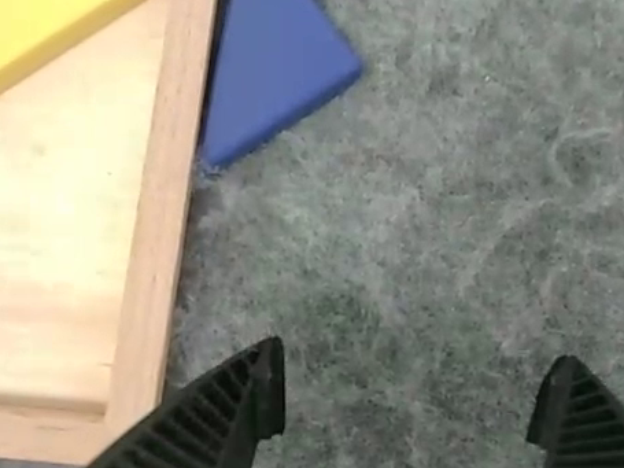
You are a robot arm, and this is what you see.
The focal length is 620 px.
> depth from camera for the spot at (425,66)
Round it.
16 cm
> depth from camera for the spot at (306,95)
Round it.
15 cm
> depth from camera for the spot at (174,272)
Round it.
14 cm
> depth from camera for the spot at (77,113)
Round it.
15 cm
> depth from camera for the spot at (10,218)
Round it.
14 cm
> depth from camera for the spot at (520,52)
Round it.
17 cm
